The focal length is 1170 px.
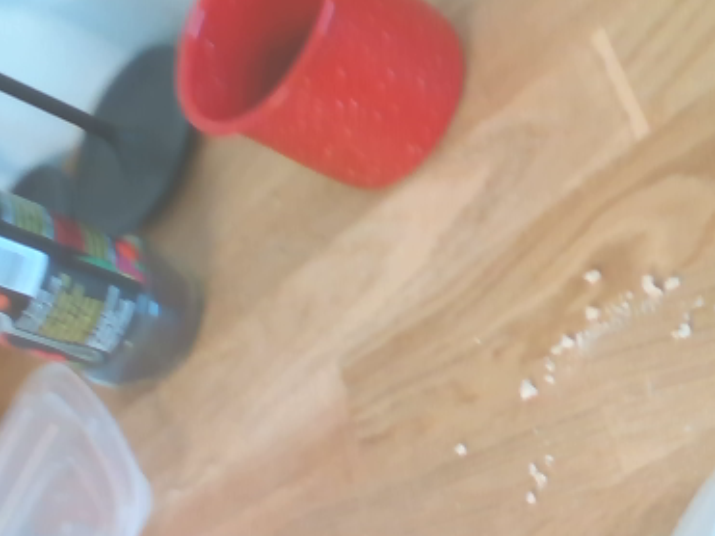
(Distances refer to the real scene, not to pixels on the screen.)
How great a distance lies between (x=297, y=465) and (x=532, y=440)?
0.342ft

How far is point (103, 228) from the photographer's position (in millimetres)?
568

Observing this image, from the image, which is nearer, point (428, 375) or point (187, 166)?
point (428, 375)

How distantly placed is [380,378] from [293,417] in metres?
0.044

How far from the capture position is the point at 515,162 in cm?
39.3

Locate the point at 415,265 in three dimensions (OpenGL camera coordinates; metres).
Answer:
(0.020, 0.001, -0.412)

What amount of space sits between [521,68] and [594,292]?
0.093m

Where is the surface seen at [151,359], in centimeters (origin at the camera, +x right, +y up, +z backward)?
(-8.7, -3.9, -49.0)

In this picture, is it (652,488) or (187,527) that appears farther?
(187,527)

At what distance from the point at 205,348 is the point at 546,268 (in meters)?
0.172

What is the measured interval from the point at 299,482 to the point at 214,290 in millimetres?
108

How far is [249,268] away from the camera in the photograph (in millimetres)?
481

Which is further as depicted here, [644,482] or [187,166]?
[187,166]

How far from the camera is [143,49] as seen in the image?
599mm

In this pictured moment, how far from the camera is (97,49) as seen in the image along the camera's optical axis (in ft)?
1.966

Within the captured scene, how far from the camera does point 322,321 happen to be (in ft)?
1.437

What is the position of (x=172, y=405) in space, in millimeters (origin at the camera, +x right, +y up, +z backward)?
(-78, -58, -490)

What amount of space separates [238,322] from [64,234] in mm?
78

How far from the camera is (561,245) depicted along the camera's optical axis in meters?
0.369

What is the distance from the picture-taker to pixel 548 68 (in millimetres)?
396

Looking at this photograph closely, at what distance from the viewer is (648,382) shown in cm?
33.2
